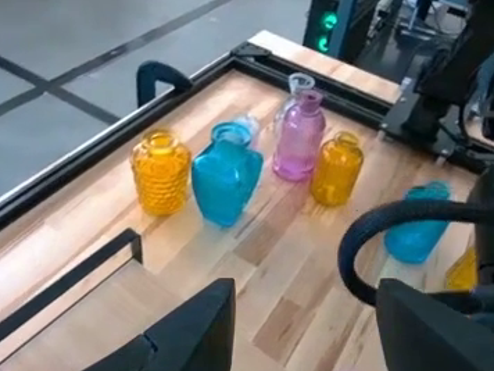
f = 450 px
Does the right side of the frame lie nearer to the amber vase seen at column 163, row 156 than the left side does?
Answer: No.
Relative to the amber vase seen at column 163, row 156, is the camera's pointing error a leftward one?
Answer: No.
